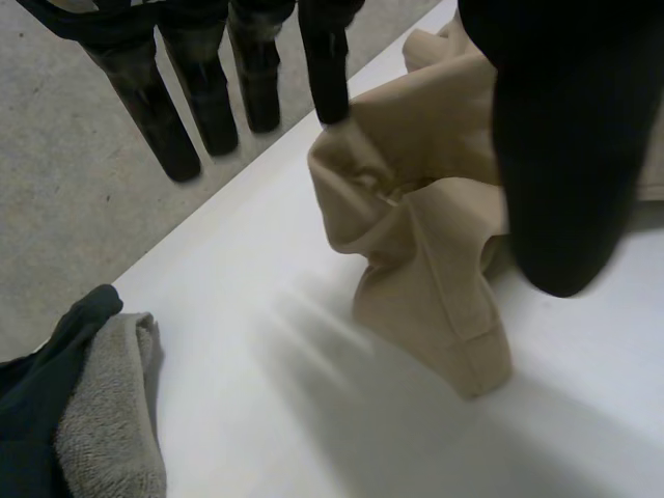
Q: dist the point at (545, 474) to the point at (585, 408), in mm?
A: 30 millimetres
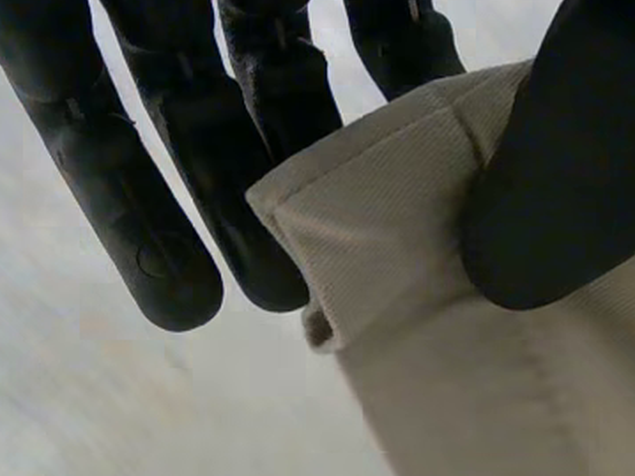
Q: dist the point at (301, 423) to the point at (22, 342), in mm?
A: 286 millimetres
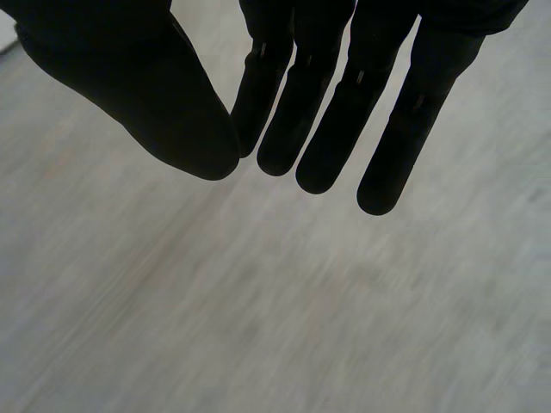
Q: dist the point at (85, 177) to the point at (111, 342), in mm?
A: 290 millimetres
